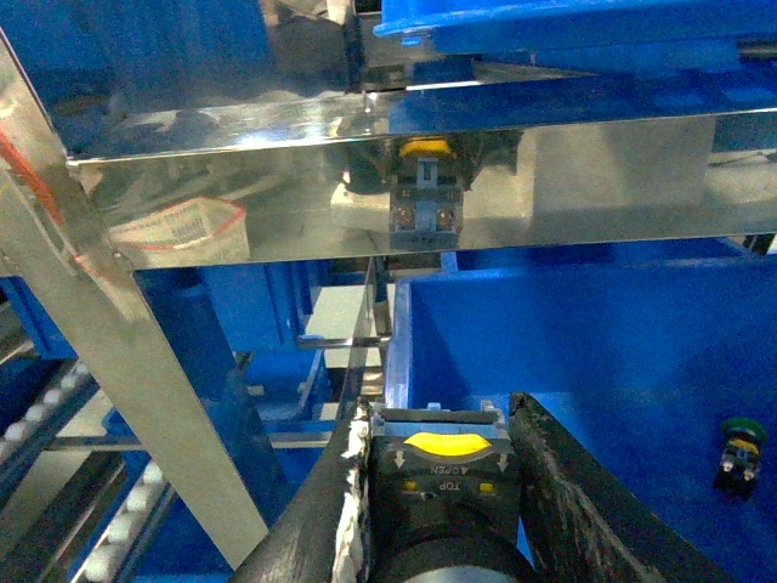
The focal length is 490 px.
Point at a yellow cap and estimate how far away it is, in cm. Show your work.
Location: (435, 443)
Edges: (408, 443), (489, 445)
Size in the image = √((489 - 408)² + (445 - 443)²) = 81 px
Actual size ≈ 1.5 cm
Depth = focal length × actual size / size in the image = 490 × 1.5 / 81 = 9.1 cm
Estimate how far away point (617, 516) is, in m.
0.066
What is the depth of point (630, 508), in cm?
6.7
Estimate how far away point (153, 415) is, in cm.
20.5
